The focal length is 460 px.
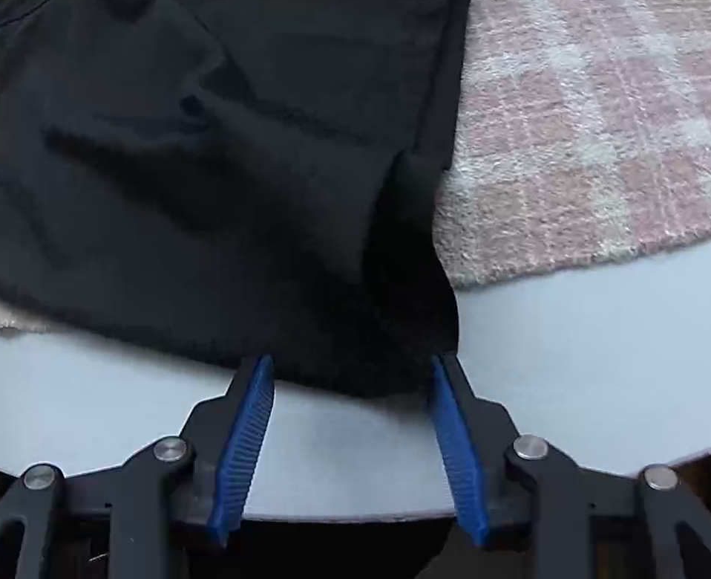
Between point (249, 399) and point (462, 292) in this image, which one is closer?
point (249, 399)

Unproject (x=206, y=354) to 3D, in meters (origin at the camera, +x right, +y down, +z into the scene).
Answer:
(-0.052, 0.024, 0.154)

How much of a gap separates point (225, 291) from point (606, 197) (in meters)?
0.131

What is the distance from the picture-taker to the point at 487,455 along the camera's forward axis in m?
0.079

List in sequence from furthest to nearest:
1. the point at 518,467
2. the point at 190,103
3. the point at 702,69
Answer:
the point at 190,103
the point at 702,69
the point at 518,467

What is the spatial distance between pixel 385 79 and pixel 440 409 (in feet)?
0.384

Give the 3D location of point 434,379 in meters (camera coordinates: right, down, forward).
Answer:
(0.019, 0.022, 0.110)

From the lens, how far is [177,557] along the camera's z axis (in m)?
0.057

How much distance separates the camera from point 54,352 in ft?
0.609

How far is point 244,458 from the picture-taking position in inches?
3.38

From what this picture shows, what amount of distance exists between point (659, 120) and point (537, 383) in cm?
9.5

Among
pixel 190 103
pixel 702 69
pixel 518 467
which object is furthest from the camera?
pixel 190 103

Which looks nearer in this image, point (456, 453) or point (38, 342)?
point (456, 453)

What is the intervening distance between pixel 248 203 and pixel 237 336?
4.7 cm

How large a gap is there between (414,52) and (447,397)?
0.123m

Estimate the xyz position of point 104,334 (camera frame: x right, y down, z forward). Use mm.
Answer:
(-107, 22, 173)

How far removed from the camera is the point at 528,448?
0.077 m

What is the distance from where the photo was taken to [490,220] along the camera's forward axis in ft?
0.441

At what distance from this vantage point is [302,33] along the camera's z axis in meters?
0.170

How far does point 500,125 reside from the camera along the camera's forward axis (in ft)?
0.451

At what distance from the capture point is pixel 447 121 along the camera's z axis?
14.3 cm

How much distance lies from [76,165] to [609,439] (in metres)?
0.250

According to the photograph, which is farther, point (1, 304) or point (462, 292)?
point (1, 304)
